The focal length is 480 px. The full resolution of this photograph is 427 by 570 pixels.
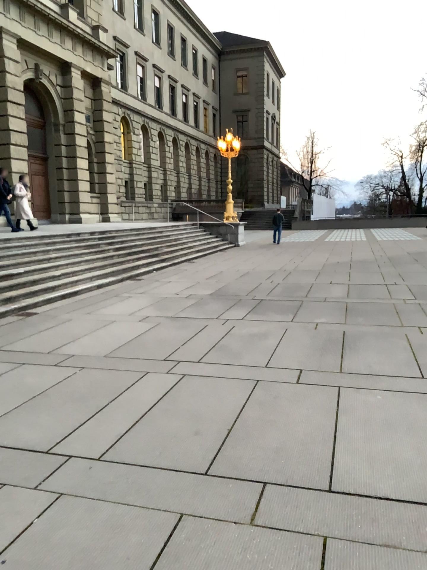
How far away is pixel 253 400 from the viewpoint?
4.04 m

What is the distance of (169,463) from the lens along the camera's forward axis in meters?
3.04

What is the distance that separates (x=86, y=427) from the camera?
141 inches

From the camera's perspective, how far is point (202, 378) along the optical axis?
4.62 metres

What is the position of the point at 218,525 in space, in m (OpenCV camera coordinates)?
(0.03, 1.26, 2.43)

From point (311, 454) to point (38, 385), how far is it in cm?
271

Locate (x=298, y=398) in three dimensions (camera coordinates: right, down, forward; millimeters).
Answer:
(729, 1022, 4055)

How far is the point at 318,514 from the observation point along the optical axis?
249 centimetres

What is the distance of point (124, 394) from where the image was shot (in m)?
4.25

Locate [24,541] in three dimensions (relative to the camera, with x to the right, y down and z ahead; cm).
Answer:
(-94, 130, 236)

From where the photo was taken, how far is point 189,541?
232cm

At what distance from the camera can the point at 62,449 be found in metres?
3.24

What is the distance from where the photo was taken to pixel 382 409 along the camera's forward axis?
3.77 m

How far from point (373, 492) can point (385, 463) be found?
348 mm

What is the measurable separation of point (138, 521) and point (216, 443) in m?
0.93
